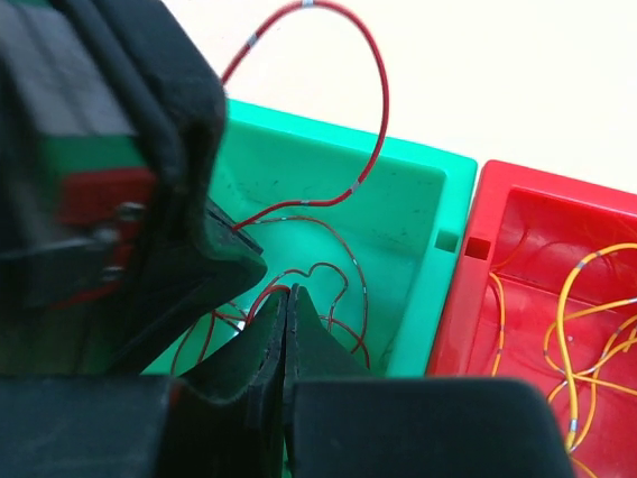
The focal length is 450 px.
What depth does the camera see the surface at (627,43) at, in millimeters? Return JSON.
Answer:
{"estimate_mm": 267}
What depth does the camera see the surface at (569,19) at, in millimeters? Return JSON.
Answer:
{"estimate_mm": 279}
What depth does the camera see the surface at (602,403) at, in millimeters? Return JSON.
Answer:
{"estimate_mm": 185}
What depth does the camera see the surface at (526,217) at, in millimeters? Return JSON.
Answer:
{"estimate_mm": 158}
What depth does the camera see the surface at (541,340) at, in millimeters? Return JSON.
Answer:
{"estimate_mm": 198}
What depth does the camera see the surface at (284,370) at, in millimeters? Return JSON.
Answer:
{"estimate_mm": 83}
